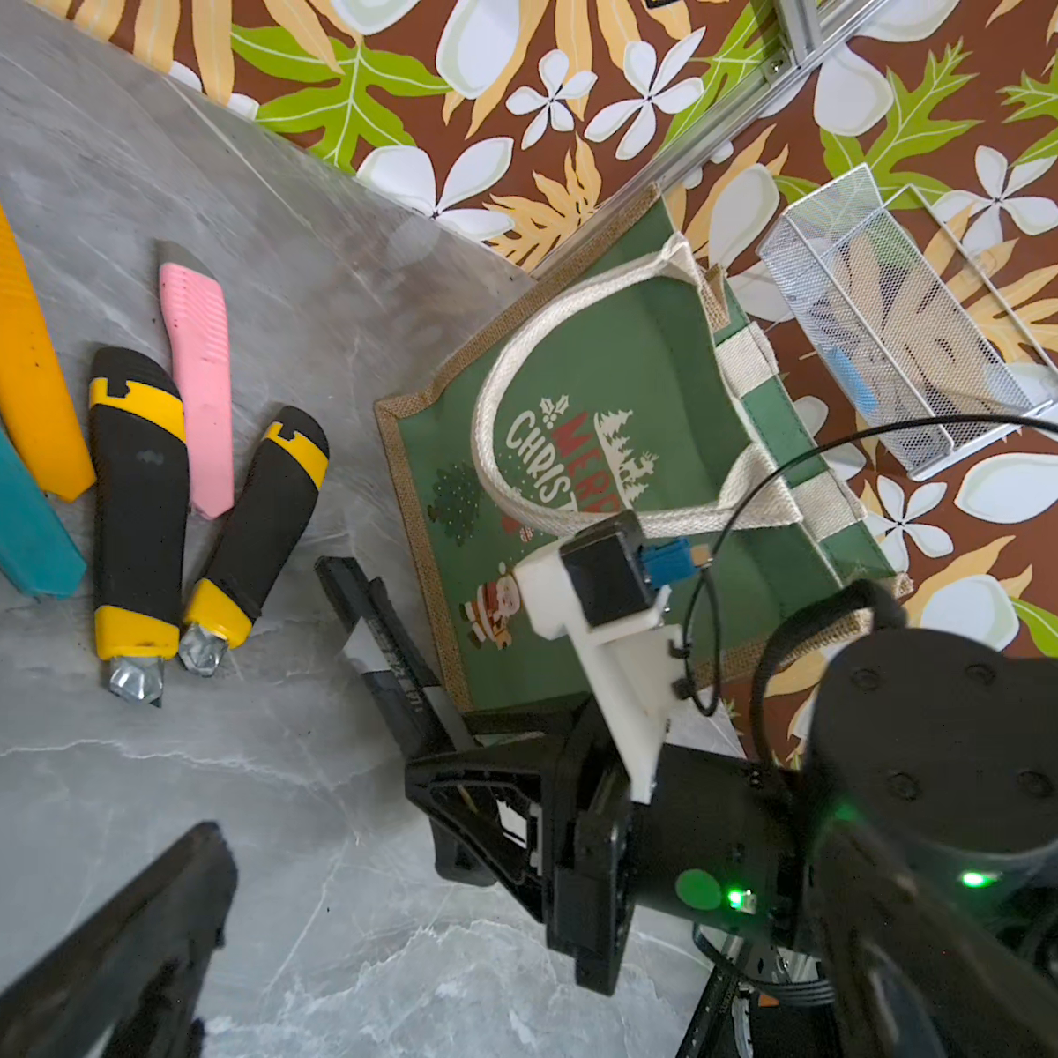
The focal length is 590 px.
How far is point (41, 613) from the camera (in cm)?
23.1
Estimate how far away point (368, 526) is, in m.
0.383
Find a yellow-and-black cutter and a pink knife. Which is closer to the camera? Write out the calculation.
Yellow-and-black cutter: pixel (139, 450), depth ≈ 27.0 cm
Pink knife: pixel (192, 299), depth ≈ 33.2 cm
Compare the depths: 27.0 < 33.2
Closer to the camera: yellow-and-black cutter
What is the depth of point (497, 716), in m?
0.277
